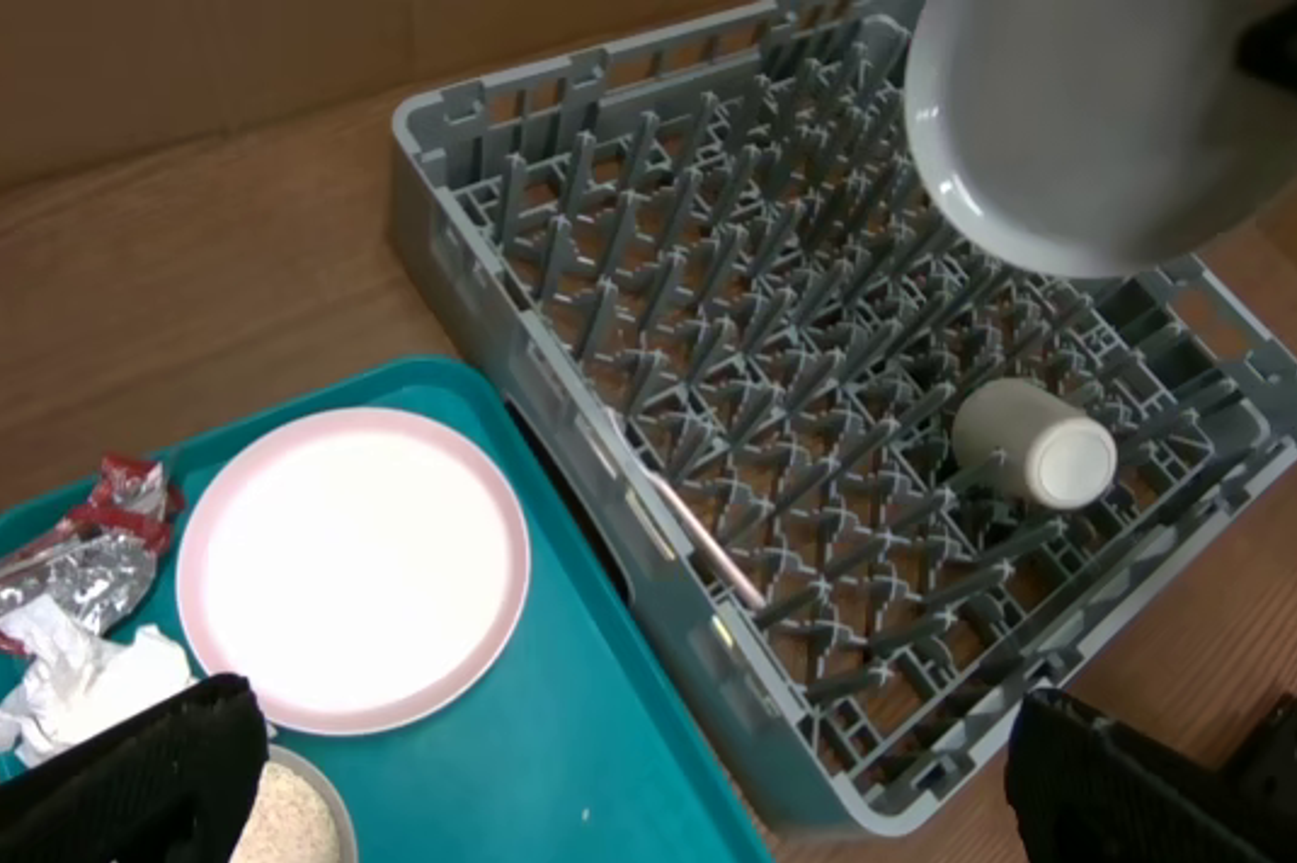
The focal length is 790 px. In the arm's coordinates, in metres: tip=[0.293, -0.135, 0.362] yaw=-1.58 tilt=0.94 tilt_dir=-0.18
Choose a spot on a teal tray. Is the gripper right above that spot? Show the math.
Teal tray: pixel (556, 774)
Going straight down, the gripper lands at: (471, 803)
Error right in the picture ≈ 0.045 m
Error up in the picture ≈ 0.016 m
Picture right, in the arm's axes = (cos(yaw), sin(yaw)) = (cos(-1.58), sin(-1.58)) = (-0.009, -1.000)
Picture up, in the arm's axes = (-sin(yaw), cos(yaw)) = (1.000, -0.009)
Move = error right × picture right + error up × picture up = 0.045 × (-0.009, -1.000) + 0.016 × (1.000, -0.009) = (0.016, -0.045) m
Goal = tip + move = (0.293, -0.135) + (0.016, -0.045) = (0.309, -0.180) m
Distance to move = √(0.016² + (-0.045)²) = 0.048 m
Lined up (within 0.02 m)? 0.048 ≥ 0.02, so no
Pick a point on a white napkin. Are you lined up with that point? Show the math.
White napkin: pixel (93, 682)
Going straight down, the gripper lands at: (471, 803)
Error right in the picture ≈ -0.184 m
Error up in the picture ≈ 0.047 m
Picture right, in the arm's axes = (cos(yaw), sin(yaw)) = (cos(-1.58), sin(-1.58)) = (-0.009, -1.000)
Picture up, in the arm's axes = (-sin(yaw), cos(yaw)) = (1.000, -0.009)
Move = error right × picture right + error up × picture up = -0.184 × (-0.009, -1.000) + 0.047 × (1.000, -0.009) = (0.049, 0.184) m
Goal = tip + move = (0.293, -0.135) + (0.049, 0.184) = (0.342, 0.049) m
Distance to move = √(0.049² + 0.184²) = 0.190 m
Lined up (within 0.02 m)? 0.190 ≥ 0.02, so no
